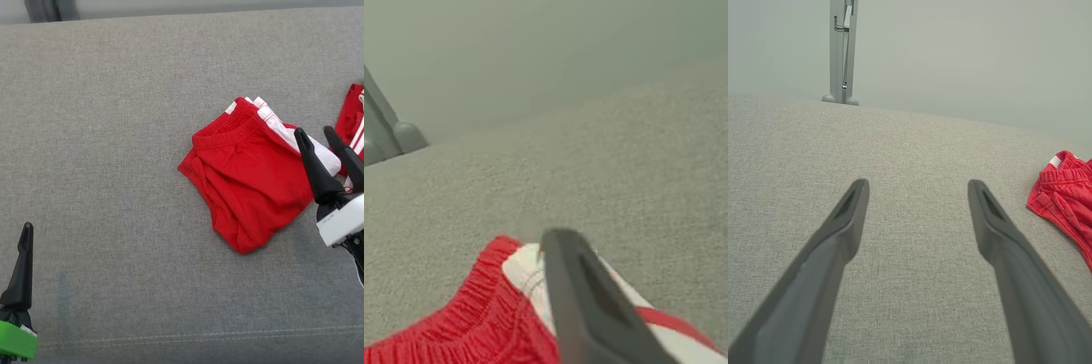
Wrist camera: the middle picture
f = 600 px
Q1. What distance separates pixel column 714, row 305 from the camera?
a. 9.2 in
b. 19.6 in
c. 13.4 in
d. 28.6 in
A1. a.

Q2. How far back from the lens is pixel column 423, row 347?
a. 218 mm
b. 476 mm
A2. a.

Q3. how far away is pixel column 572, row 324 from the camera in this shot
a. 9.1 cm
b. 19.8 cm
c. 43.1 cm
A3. a.

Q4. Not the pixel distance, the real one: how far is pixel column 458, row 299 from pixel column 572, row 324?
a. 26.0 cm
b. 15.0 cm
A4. b.

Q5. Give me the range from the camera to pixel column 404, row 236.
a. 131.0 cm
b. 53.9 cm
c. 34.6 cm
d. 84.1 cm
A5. c.

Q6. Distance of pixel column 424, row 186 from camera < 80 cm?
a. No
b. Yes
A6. b.

